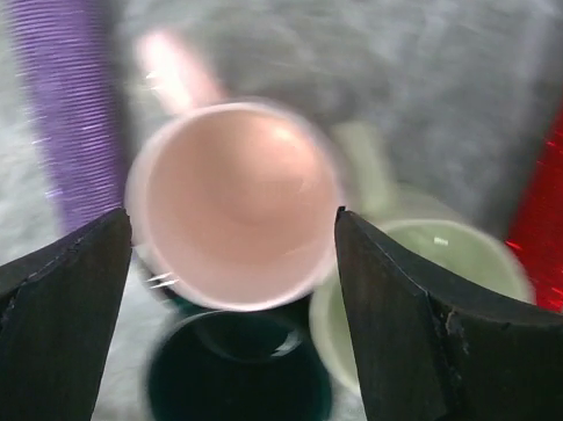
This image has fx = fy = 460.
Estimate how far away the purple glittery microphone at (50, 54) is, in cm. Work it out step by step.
Actual size ≈ 4.6 cm
Opposite edges: (18, 61), (107, 43)
Size in pixels = √((107 - 18)² + (61 - 43)²) = 91 px
Distance = focal length × actual size / size in pixels = 460 × 4.6 / 91 = 23.3 cm
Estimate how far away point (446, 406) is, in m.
0.065
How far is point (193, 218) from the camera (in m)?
0.232
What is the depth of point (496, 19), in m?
0.243
